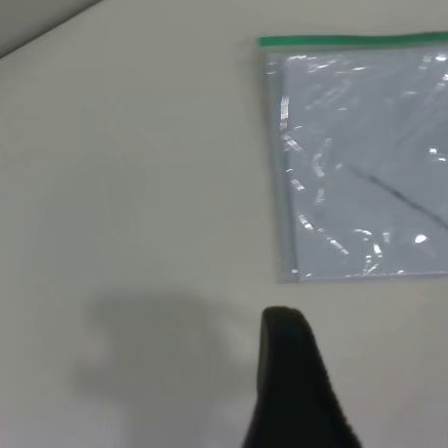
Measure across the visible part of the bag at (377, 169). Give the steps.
Physical size ≈ 23.7 cm
Endpoints: (373, 36), (381, 277)
Size in pixels = √((381 - 373)² + (277 - 36)²) = 241 px
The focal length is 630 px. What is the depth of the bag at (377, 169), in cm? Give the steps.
Depth = focal length · physical size / size in pixels = 630 · 23.7 / 241 = 62.0 cm
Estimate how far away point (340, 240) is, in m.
0.590
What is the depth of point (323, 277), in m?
0.586
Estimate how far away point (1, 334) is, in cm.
58.8
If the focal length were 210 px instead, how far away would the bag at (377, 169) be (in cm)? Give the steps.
Depth = focal length · physical size / size in pixels = 210 · 23.7 / 241 = 20.7 cm
